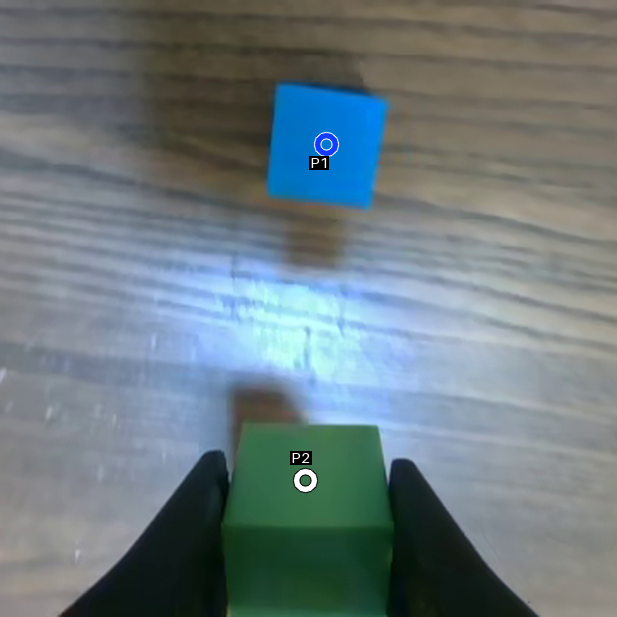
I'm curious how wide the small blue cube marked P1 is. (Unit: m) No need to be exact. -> roughly 0.03 m
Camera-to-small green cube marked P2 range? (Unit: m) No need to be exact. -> roughly 0.09 m
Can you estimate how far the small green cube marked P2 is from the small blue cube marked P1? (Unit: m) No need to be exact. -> roughly 0.08 m
